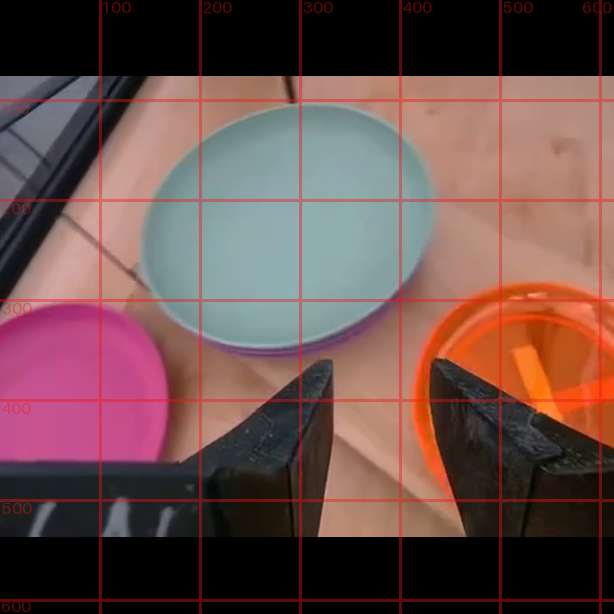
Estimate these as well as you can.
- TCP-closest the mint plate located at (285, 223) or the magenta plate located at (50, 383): The mint plate
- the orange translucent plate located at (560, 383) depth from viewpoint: 9.9 inches
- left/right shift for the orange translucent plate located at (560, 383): Right 4.8 inches
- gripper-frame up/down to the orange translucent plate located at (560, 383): Down 2.9 inches
